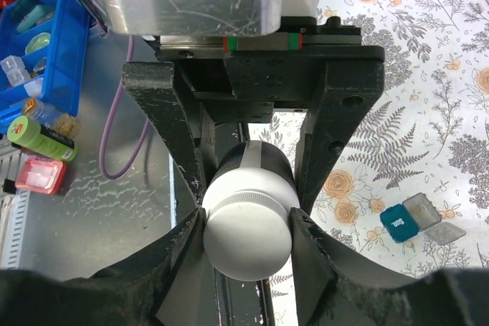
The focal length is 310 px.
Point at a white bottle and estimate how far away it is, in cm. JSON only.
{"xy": [249, 199], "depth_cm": 13.1}
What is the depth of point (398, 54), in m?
0.450
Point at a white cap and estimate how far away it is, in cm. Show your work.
Position in the image: (247, 233)
Edge pixels: (247, 191), (247, 281)
Size in the image = 281 - 191 = 90 px
Physical size ≈ 4.0 cm
Depth = focal length · physical size / size in the image = 310 · 4.0 / 90 = 13.8 cm
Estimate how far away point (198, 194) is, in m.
0.178
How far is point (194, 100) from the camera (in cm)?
15.3
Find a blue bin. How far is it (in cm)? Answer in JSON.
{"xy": [0, 97], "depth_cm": 68.0}
